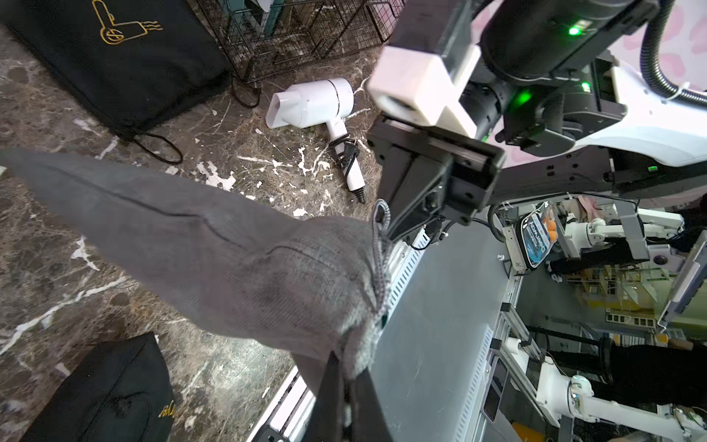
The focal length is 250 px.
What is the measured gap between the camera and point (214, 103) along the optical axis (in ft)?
1.27

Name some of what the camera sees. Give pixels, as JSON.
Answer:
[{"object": "grey pouch", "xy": [229, 260]}]

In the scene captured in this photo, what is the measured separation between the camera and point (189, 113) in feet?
1.20

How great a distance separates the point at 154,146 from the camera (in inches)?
13.21

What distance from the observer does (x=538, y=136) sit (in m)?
0.21

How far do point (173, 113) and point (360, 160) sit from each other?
0.34m

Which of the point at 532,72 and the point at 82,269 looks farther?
the point at 82,269

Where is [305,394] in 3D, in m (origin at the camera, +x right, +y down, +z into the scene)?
(-0.065, 0.270, 0.411)

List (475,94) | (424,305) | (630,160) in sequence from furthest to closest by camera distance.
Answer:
(424,305) → (630,160) → (475,94)

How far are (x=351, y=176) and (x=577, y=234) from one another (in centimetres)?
125.3

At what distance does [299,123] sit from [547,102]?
338 mm

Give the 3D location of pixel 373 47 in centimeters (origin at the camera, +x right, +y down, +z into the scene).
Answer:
(7.0, -39.8, 60.9)

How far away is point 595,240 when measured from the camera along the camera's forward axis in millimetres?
1119

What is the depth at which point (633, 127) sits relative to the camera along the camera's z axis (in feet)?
0.75

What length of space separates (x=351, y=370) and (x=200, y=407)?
37.3 cm

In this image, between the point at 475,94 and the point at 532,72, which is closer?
the point at 532,72

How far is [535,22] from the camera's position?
5.83 inches

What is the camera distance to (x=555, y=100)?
0.21 metres
